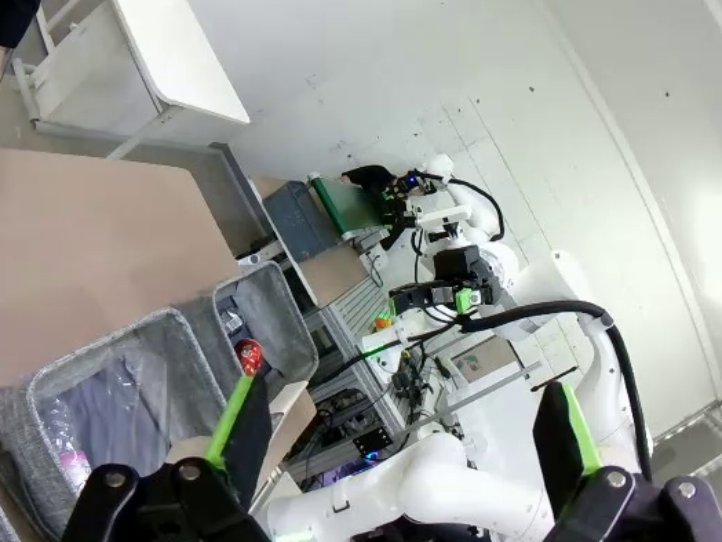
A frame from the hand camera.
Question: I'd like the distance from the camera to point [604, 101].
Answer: I'd say 246.0 centimetres.

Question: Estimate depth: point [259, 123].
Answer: The camera is 300.7 centimetres from point [259, 123].

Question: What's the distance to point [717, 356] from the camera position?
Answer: The camera is 230.5 centimetres from point [717, 356].

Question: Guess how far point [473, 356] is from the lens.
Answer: 257.2 centimetres from the camera.

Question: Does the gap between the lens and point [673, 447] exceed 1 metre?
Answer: yes

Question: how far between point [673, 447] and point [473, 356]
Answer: Roughly 149.5 centimetres.

